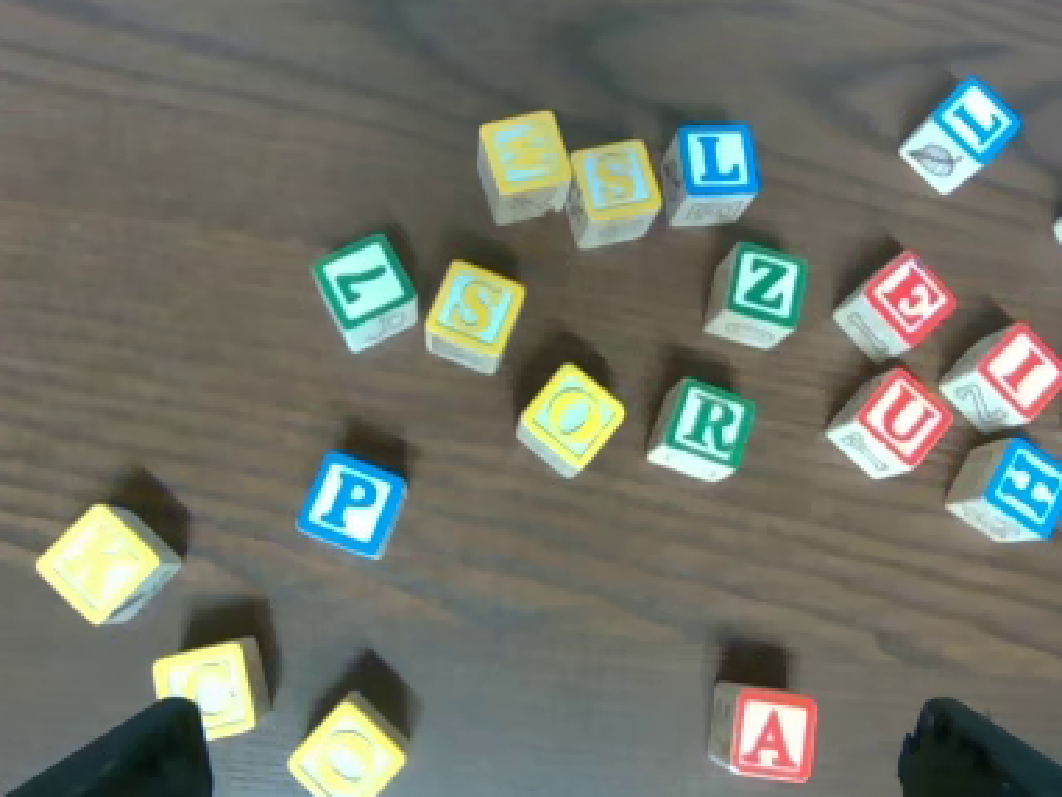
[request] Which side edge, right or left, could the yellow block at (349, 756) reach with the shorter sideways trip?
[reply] left
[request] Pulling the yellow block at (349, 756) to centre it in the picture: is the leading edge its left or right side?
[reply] right
